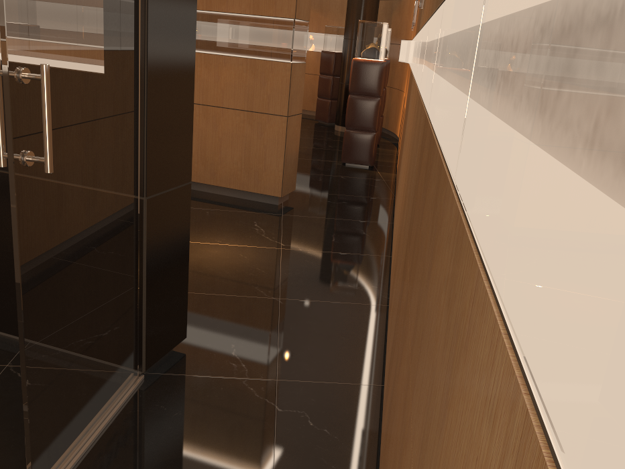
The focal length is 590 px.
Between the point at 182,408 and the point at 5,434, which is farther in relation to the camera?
the point at 182,408

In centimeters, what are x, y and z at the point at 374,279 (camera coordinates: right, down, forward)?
(47, 34, 450)

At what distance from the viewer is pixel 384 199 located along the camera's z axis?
271 inches

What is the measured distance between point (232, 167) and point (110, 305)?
384cm

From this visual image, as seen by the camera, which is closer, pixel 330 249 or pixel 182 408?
pixel 182 408

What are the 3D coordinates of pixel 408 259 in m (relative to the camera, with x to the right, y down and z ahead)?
(0.35, 0.09, 2.18)

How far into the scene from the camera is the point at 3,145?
71.0 inches

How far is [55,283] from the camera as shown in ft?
6.76

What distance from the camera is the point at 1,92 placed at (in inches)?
69.1

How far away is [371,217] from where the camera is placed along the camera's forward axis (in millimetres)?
6104

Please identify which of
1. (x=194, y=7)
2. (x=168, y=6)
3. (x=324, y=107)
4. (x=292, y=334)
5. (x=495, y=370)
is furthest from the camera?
(x=324, y=107)

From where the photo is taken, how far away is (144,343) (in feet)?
9.48

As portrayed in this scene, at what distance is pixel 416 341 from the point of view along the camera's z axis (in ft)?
4.57

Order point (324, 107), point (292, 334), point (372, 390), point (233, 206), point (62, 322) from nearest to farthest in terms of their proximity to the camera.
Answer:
point (62, 322), point (372, 390), point (292, 334), point (233, 206), point (324, 107)

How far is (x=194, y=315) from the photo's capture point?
12.1ft

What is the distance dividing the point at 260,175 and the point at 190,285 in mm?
2292

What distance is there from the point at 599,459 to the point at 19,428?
8.96ft

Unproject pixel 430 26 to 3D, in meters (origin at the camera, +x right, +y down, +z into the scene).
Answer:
(0.63, -1.11, 3.14)

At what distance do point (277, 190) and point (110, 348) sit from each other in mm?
3718

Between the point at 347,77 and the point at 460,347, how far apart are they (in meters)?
11.3

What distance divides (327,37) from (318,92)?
45.6 inches

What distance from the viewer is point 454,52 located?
142 cm

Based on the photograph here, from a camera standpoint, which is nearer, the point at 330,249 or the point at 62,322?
the point at 62,322
